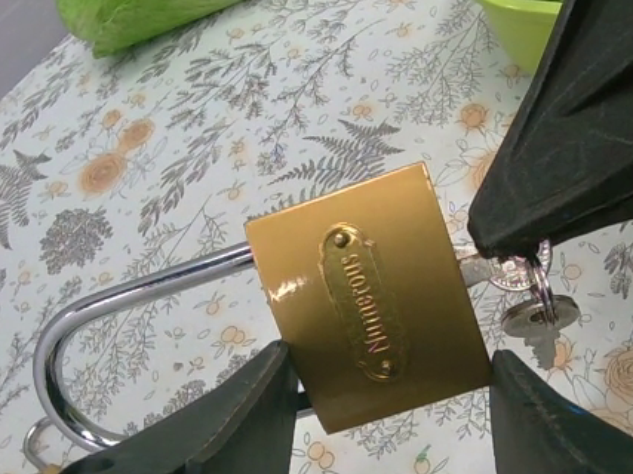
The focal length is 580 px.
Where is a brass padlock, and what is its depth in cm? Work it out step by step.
Pixel: (358, 265)
Endpoints: (333, 192), (405, 410)
Apparent span = √((405 - 333)² + (410 - 192)²) = 230 px
True span ≈ 5.6 cm
Distance from the camera = focal length · true span / apparent span = 580 · 5.6 / 230 = 14.1 cm
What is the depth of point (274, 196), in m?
0.398
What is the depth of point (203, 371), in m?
0.350
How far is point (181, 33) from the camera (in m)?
0.509
